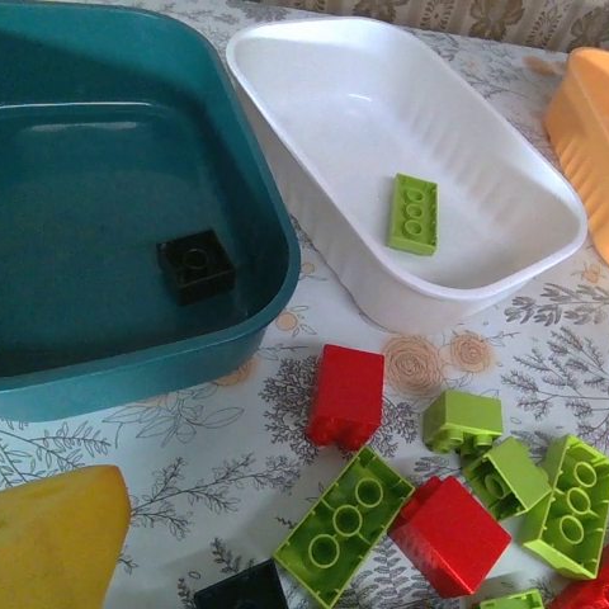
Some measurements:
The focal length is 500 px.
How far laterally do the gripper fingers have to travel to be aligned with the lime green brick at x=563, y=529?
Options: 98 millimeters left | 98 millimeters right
98 millimeters right
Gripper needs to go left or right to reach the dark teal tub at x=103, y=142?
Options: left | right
left
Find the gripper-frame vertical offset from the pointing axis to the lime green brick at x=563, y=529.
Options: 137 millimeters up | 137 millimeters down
137 millimeters down
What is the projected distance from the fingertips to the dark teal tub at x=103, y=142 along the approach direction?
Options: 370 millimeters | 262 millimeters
262 millimeters
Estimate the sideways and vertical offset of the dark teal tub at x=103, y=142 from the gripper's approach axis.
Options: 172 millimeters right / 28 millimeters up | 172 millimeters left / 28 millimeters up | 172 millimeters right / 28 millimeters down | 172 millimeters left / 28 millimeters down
172 millimeters left / 28 millimeters up
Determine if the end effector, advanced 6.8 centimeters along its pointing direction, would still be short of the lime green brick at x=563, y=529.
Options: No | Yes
Yes
